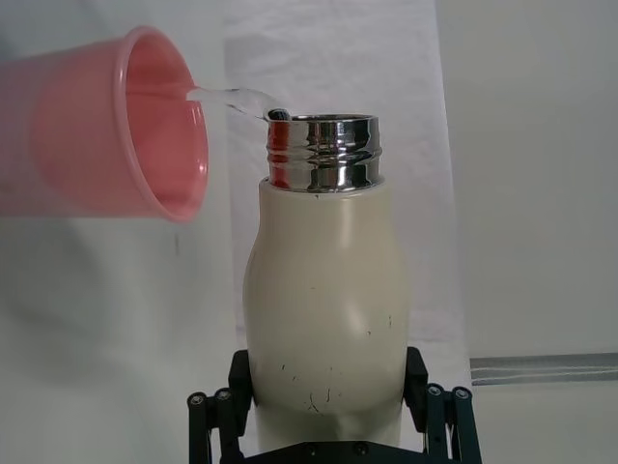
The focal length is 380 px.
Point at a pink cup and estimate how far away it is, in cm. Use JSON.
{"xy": [107, 135], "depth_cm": 10.8}
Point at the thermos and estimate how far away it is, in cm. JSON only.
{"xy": [327, 320], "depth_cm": 13.1}
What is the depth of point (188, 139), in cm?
16.6
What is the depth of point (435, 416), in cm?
14.3
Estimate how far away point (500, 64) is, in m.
0.783
